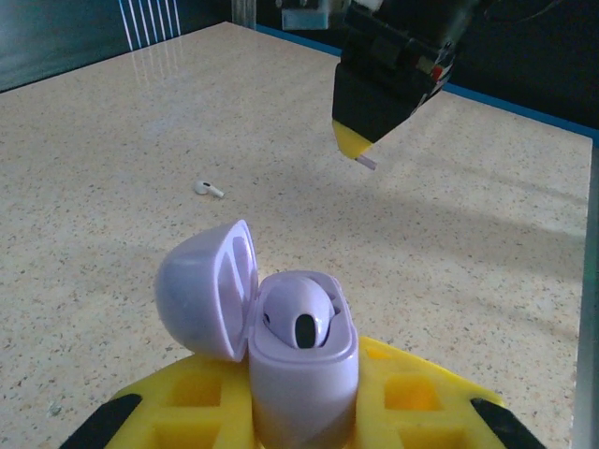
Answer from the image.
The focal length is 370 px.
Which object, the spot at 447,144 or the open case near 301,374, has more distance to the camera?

The spot at 447,144

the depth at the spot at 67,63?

54.1 cm

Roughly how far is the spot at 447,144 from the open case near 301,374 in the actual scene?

48.6 cm

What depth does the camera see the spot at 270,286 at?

7.7 cm

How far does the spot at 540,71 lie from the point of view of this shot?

56.9 cm

